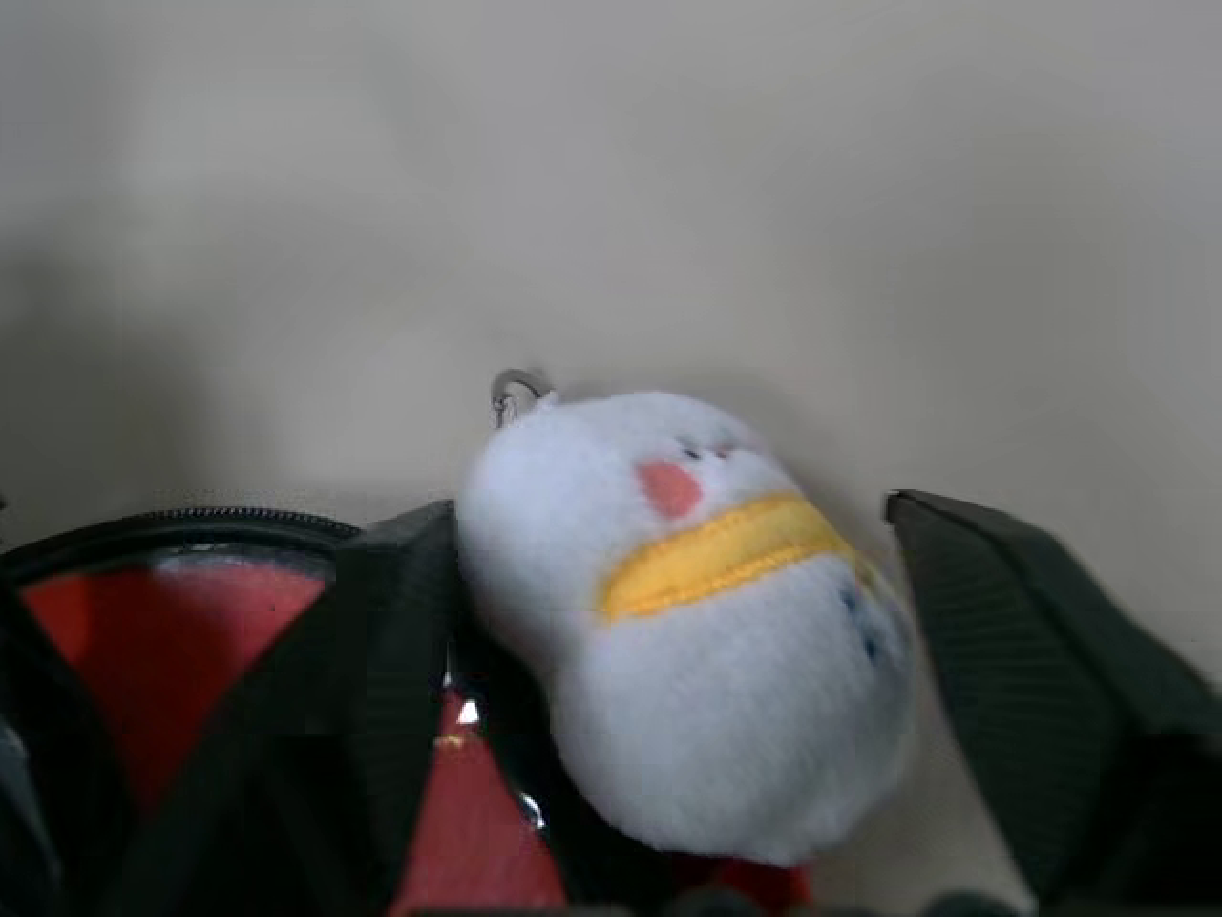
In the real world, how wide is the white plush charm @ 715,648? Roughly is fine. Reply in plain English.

A gripper closing on the white plush charm @ 715,648 needs an opening of about 4 centimetres.

